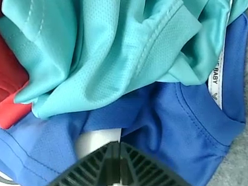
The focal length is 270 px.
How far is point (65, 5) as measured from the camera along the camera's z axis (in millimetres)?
140

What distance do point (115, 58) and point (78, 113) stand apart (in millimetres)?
39

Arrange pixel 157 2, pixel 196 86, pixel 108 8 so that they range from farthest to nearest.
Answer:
pixel 196 86
pixel 157 2
pixel 108 8

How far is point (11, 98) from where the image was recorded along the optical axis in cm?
17.7

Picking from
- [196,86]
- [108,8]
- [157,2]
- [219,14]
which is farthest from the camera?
[196,86]

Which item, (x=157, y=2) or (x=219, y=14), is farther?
(x=219, y=14)

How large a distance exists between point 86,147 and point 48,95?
38mm

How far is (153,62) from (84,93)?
0.04 m

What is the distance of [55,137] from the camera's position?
156 mm

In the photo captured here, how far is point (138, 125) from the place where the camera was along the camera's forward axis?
20.8 centimetres

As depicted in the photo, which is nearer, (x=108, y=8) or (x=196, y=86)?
(x=108, y=8)

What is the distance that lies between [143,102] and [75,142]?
0.196 feet

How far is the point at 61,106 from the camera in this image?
152 mm

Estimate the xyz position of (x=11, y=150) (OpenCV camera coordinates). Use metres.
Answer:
(-0.078, 0.040, 0.192)

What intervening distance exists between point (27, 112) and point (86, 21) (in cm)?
8.6

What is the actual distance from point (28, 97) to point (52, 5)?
0.196 feet

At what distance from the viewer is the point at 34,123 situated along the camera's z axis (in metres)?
0.18

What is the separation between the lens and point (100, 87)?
0.484 feet

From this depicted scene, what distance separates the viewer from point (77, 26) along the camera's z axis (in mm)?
146

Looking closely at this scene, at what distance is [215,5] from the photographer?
191mm

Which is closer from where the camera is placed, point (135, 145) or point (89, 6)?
point (89, 6)

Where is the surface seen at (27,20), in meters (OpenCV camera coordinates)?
(-0.039, -0.030, 0.115)

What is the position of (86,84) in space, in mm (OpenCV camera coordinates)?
(-20, -4, 143)
